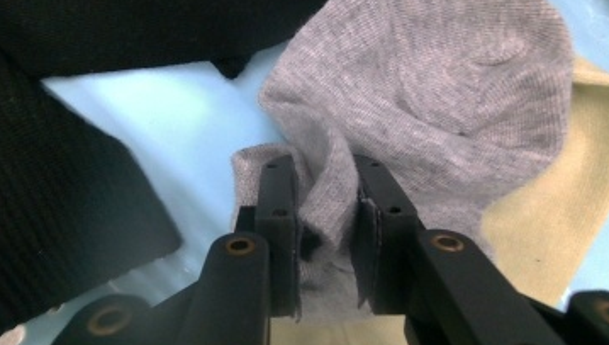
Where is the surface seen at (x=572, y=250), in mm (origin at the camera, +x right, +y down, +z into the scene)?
(84, 24, 119)

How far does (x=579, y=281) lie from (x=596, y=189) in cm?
3.4

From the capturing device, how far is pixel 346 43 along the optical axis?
0.291 feet

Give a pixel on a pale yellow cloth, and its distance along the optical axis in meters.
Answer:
(599,182), 0.114 meters

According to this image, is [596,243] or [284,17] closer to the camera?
[284,17]

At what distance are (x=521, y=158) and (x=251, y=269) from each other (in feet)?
0.23

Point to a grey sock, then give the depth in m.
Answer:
(428, 106), 0.093 m

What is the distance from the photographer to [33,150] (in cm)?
10.9

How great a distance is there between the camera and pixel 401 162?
9.3cm

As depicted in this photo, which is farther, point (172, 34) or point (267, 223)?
point (172, 34)

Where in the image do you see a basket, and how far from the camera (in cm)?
(184, 114), 12.0 cm

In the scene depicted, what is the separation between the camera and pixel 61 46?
0.11 metres

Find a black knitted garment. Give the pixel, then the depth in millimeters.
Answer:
(22, 216), 105 millimeters

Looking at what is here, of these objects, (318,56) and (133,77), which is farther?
(133,77)

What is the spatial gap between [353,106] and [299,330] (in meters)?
0.08

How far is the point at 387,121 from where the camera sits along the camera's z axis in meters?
0.09

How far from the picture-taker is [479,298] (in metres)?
0.06

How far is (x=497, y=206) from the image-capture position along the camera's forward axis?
100mm

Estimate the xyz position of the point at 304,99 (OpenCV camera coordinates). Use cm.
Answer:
(0.0, -1.8, 9.2)

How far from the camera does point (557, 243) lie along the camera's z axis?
0.392 feet

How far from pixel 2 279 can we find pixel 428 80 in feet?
0.42
